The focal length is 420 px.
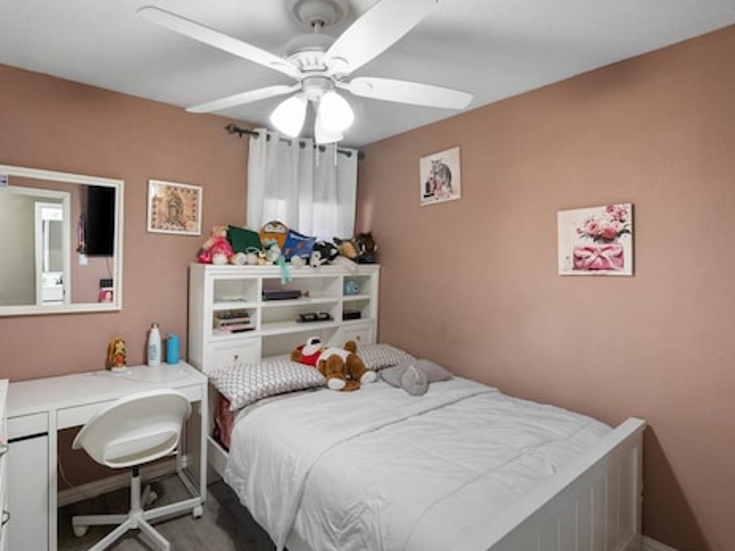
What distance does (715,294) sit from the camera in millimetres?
1899

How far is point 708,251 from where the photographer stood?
1.90m

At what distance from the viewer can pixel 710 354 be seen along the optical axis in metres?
1.92

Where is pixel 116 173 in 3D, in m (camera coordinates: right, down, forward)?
(-1.57, -0.64, 2.55)

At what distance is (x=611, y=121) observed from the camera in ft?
7.12

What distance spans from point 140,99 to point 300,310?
6.20 ft

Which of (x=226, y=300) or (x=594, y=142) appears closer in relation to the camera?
(x=594, y=142)

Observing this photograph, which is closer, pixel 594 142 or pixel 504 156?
pixel 594 142

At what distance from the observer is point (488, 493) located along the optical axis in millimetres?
1513

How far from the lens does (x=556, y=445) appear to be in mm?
1889

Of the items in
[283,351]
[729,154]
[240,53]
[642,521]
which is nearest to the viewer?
[240,53]

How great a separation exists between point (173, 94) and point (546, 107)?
2.26 metres

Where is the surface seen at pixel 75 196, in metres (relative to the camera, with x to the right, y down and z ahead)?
(-1.71, -0.47, 2.39)

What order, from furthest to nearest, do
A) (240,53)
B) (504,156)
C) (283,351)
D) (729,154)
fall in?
(283,351), (504,156), (729,154), (240,53)

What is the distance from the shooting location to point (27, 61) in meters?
2.12

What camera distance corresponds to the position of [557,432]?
201 cm

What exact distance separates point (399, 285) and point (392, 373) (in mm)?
905

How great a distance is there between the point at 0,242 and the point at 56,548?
5.15ft

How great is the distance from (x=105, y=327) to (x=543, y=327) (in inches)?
105

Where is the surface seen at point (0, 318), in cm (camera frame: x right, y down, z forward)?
(-199, 23, 223)

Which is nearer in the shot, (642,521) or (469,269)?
(642,521)

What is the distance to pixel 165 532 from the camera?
7.36ft

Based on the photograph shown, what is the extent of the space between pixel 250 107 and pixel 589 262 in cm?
231
